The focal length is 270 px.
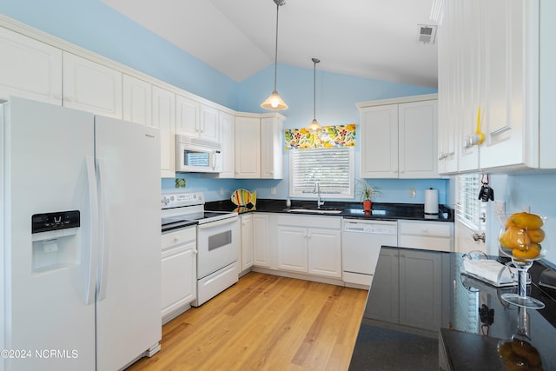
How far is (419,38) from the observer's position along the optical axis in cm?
207

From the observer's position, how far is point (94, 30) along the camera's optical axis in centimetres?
241

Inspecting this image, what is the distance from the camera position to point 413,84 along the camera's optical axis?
346cm

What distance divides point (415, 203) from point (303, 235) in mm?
1502

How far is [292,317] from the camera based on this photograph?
2.62 metres

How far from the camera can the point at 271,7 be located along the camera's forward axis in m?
2.53

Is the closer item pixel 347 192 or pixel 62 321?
pixel 62 321

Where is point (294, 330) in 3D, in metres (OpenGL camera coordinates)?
(0.14, -1.28, -2.39)

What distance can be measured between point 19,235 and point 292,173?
3254 mm

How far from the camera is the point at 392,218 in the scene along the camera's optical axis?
303 cm

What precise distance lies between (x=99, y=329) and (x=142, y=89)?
6.44ft

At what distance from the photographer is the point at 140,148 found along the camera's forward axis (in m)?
1.94

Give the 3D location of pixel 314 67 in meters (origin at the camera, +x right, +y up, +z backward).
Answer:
(0.52, 1.69, -3.87)

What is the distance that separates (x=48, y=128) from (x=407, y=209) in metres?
3.61

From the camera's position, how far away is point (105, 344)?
67.1 inches

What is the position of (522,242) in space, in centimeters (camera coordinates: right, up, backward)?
(82, -19, -91)

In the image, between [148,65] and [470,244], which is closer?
[470,244]

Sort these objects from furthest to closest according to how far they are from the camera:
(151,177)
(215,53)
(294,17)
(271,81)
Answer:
(271,81)
(215,53)
(294,17)
(151,177)

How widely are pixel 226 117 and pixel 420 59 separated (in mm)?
2391

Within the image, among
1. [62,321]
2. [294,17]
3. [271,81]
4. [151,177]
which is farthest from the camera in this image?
[271,81]

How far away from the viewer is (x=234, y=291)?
3.21 meters

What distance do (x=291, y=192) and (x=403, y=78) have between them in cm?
214
